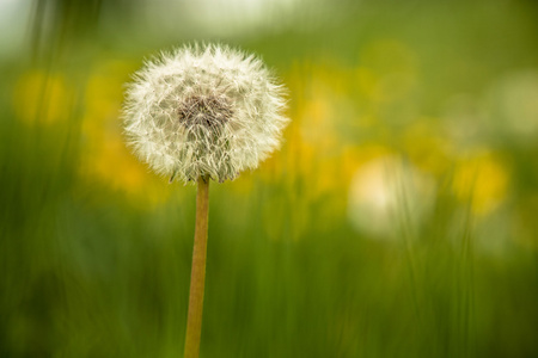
Query: The sphere of seeds located at (x=203, y=112) is how far from the camera?
Result: 17.7 cm
Query: the sphere of seeds located at (x=203, y=112), width
Result: 4.4 cm
